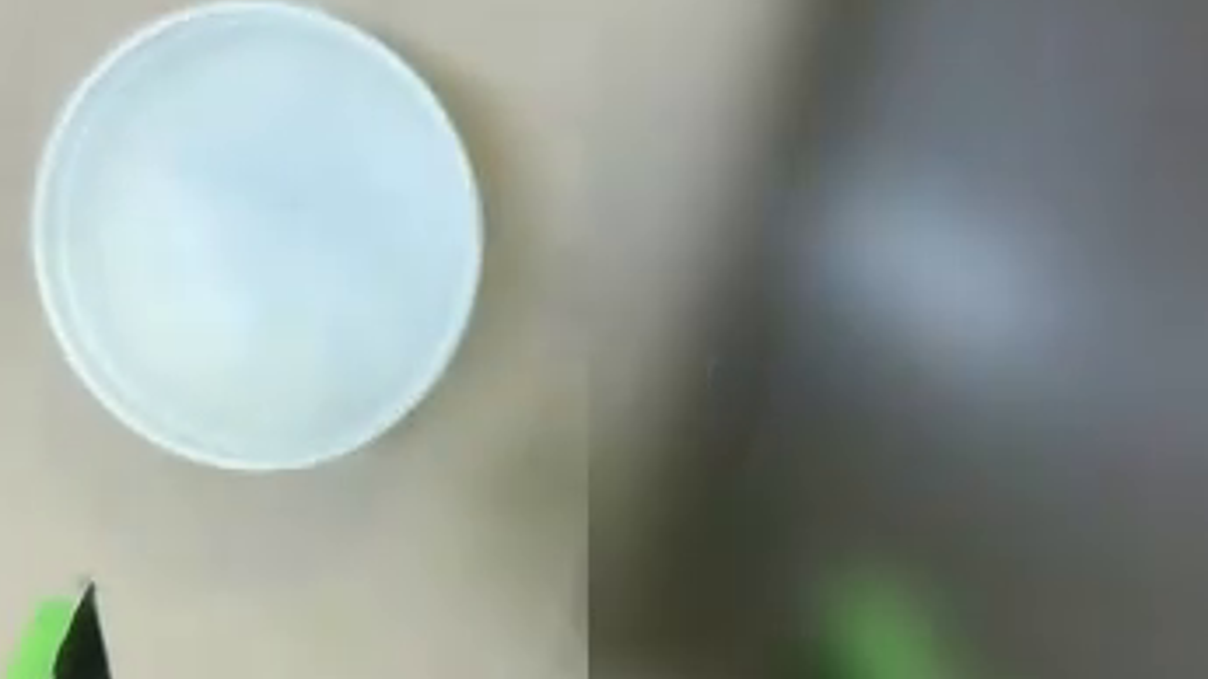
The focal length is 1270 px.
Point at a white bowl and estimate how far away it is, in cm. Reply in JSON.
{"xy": [260, 201], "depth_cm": 34.5}
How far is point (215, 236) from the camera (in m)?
0.349
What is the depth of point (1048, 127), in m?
0.300
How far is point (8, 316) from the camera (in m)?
0.367
